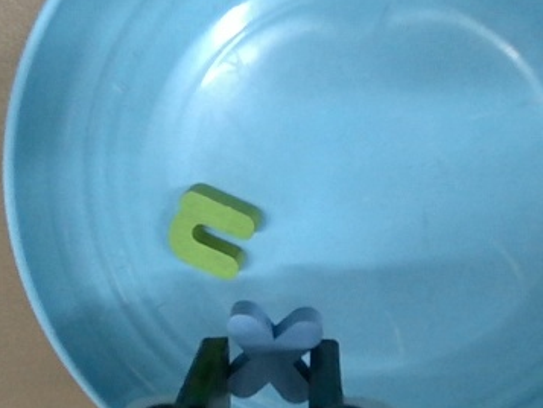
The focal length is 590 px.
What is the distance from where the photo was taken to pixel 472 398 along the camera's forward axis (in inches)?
7.40

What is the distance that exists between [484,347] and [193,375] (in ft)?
0.31

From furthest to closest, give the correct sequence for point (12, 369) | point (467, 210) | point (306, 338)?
point (12, 369), point (467, 210), point (306, 338)

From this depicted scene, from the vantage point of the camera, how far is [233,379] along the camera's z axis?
0.15m

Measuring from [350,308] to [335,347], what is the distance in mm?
33

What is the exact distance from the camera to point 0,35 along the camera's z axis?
178mm

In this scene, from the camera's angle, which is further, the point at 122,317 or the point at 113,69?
the point at 122,317

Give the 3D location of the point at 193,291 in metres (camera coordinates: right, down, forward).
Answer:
(-0.025, 0.028, 0.191)

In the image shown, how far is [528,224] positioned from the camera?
0.565 feet

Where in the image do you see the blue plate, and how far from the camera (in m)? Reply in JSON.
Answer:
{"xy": [422, 29], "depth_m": 0.159}

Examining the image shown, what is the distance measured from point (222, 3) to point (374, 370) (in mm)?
123

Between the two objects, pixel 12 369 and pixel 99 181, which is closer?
pixel 99 181

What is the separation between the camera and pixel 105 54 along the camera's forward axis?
163 millimetres

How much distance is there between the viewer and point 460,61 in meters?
0.16

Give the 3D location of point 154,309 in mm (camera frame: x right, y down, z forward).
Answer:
(-37, 33, 192)

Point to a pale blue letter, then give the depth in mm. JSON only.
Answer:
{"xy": [269, 347], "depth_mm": 150}

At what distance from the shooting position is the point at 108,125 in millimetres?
173

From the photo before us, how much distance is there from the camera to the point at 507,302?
0.18 metres
